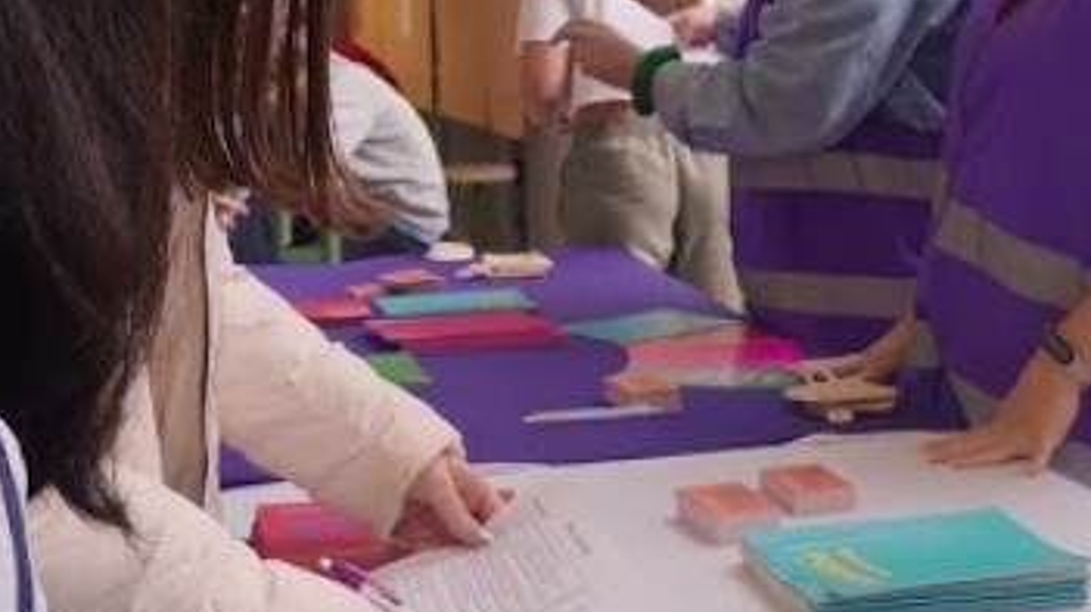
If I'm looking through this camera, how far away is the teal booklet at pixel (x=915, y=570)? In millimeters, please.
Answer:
About 1417 mm.
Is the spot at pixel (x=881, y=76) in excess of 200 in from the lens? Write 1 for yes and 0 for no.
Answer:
0
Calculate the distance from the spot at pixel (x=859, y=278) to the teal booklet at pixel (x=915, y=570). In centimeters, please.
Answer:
Around 78.8 cm, point to point.
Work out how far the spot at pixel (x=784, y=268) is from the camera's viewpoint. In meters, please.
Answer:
The spot at pixel (x=784, y=268) sits about 2.247 m away.
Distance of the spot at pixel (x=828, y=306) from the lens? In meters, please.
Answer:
Looks like 2.203 m.
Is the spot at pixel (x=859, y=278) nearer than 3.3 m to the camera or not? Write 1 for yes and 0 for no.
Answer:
1
